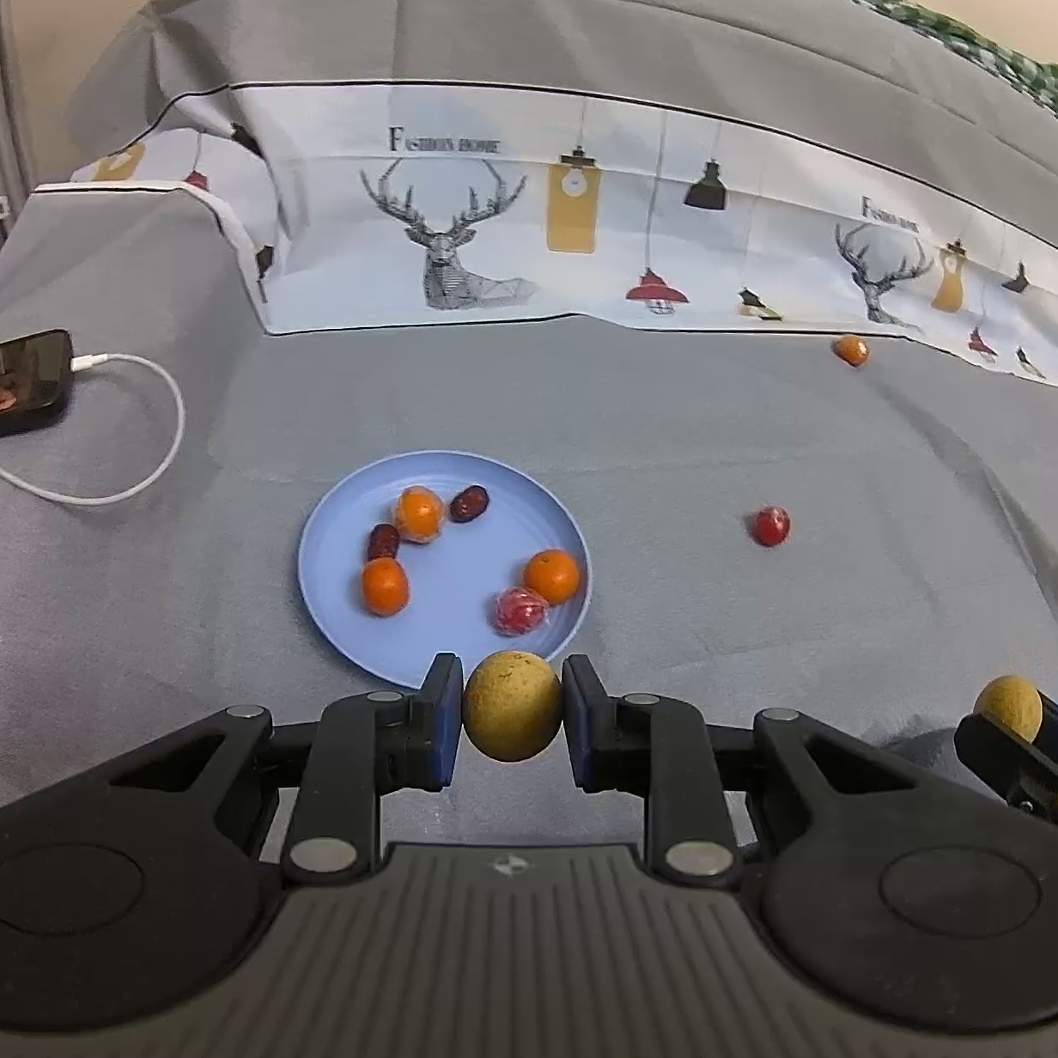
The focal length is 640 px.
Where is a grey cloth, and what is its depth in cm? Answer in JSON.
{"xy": [707, 423], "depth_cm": 59.0}
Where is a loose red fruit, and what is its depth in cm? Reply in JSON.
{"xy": [771, 526], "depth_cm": 49.6}
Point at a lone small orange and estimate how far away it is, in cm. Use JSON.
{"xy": [850, 348], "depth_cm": 69.2}
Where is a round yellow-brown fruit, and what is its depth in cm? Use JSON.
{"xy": [511, 708], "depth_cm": 12.4}
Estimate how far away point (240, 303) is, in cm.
52.0
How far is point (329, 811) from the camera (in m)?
0.069
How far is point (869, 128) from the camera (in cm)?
63.2
